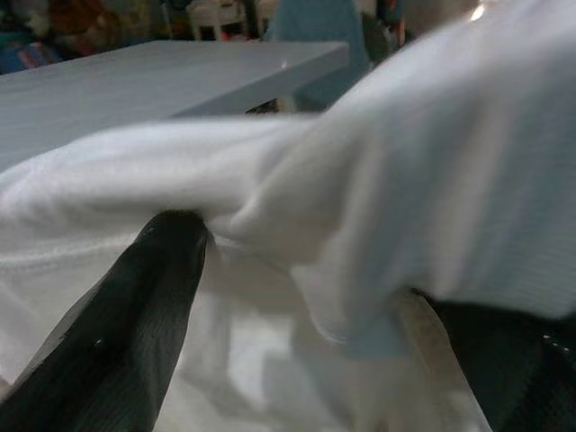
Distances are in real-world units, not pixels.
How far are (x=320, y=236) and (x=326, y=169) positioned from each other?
0.014 metres

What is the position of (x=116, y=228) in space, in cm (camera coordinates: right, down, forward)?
(-4.7, 0.4, 9.8)

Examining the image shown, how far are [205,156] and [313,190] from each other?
0.034 m

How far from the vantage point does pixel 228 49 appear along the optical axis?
0.890m

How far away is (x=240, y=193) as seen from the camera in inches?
3.02

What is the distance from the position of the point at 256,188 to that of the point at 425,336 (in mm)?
49

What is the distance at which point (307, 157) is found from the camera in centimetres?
6.1

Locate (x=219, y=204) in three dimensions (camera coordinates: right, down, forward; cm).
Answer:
(-1.6, -0.2, 8.1)

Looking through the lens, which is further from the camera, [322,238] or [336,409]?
[336,409]

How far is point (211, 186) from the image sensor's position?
0.081 m

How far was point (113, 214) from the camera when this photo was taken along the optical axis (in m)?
0.093

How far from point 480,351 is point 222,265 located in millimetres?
62

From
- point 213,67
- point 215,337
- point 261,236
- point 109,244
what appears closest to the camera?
point 261,236

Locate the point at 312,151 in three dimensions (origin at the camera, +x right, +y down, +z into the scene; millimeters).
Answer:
(4, -10, 60)

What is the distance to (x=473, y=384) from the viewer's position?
0.068 m

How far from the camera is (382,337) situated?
84 millimetres

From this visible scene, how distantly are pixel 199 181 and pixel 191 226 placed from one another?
0.41 inches

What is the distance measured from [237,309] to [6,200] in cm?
7.6

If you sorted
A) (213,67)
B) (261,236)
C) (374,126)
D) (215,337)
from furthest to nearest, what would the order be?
(213,67)
(215,337)
(261,236)
(374,126)

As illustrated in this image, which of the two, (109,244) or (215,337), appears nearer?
(109,244)

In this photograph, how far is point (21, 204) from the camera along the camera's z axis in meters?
0.102

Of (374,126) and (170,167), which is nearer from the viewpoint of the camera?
(374,126)

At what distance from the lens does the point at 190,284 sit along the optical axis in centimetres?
7.5
